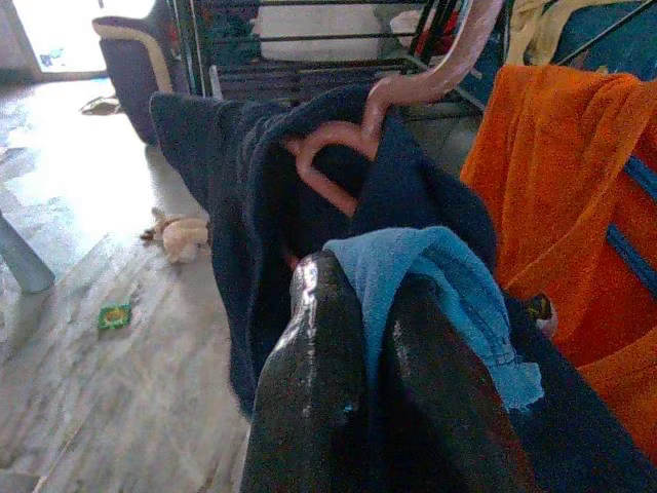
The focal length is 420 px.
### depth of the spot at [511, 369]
It's about 3.9 inches away.

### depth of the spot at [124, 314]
It's about 38.4 inches away.

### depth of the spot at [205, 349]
It's about 36.1 inches away.

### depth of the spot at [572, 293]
It's about 10.8 inches away.

